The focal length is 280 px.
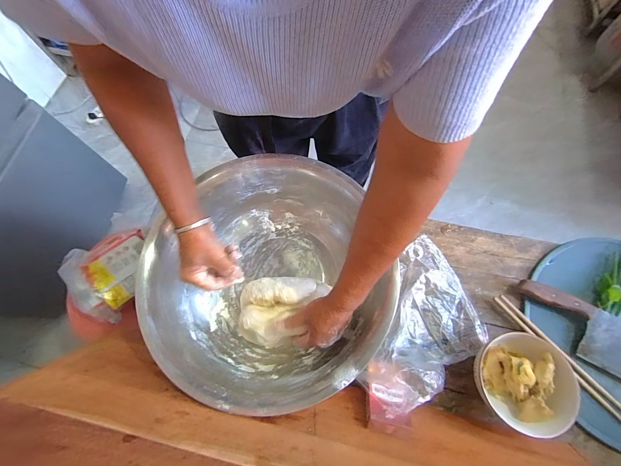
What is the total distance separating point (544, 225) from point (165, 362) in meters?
1.380

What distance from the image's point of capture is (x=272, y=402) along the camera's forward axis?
37.8 centimetres

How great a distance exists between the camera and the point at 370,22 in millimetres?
190

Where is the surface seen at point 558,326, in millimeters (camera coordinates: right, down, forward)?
(437, 165, 499)

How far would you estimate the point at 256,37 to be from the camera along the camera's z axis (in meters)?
0.214

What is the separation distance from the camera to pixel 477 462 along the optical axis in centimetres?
37.4

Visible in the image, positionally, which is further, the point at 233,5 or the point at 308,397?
the point at 308,397

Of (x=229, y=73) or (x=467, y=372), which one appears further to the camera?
(x=467, y=372)

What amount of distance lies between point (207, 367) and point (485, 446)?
41.7 cm

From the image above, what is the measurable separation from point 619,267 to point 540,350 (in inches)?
10.16

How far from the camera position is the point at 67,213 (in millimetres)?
1157

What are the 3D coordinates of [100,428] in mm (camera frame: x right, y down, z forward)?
(-234, 218, 315)

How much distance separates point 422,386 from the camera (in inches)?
16.90

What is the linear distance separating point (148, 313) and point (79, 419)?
0.138m

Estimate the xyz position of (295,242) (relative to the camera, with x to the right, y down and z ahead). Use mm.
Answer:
(-32, 19, 583)

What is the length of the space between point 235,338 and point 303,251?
208mm

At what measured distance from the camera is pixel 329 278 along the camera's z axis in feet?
1.820

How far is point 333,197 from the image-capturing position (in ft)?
1.716

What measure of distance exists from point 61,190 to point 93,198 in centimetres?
10.9

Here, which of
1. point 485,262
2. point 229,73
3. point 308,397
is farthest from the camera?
point 485,262

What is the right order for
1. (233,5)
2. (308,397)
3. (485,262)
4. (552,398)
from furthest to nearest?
(485,262), (552,398), (308,397), (233,5)

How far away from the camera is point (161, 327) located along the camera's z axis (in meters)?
0.423

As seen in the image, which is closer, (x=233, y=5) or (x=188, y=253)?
(x=233, y=5)
